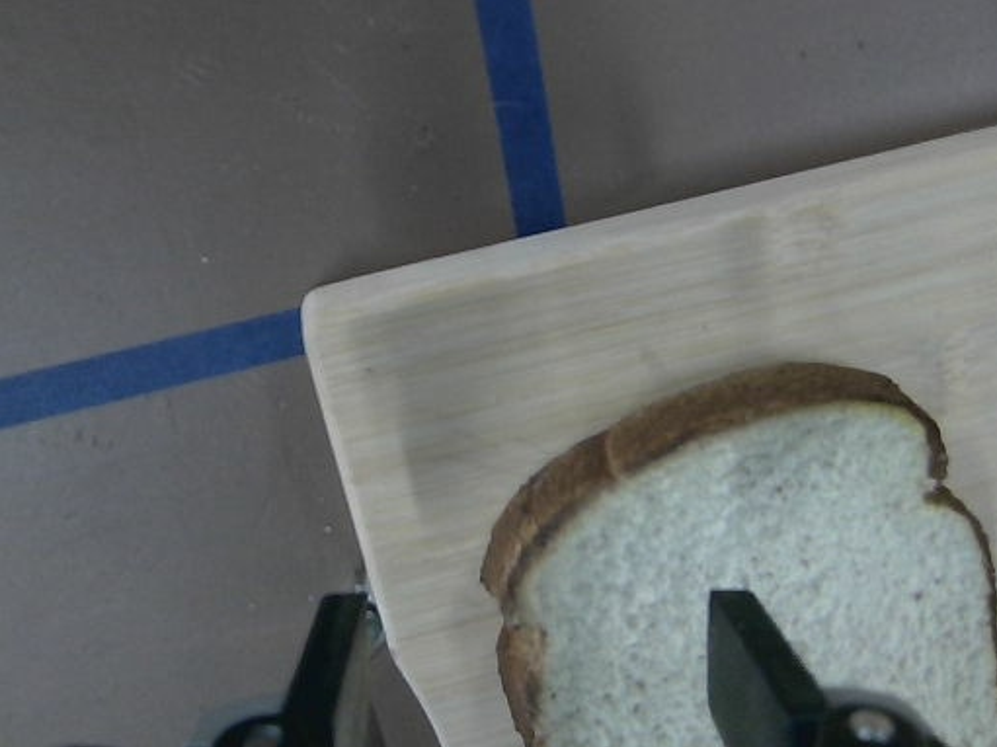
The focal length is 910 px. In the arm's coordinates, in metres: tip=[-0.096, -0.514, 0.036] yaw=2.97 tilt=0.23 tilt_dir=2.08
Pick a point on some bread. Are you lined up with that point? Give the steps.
Bread: pixel (783, 484)
Going straight down, the gripper lands at: (518, 588)
Gap right in the picture ≈ 0.051 m
Gap up in the picture ≈ 0.018 m
Picture right, in the arm's axes = (cos(yaw), sin(yaw)) = (cos(2.97), sin(2.97)) = (-0.985, 0.171)
Picture up, in the arm's axes = (-sin(yaw), cos(yaw)) = (-0.171, -0.985)
Move = gap right * picture right + gap up * picture up = 0.051 * (-0.985, 0.171) + 0.018 * (-0.171, -0.985) = (-0.053, -0.009) m
New position = tip + move = (-0.096, -0.514) + (-0.053, -0.009) = (-0.149, -0.523) m
Length of the move = sqrt((-0.053)^2 + (-0.009)^2) = 0.054 m
Lined up (within 0.02 m)? 0.054 >= 0.02, so no
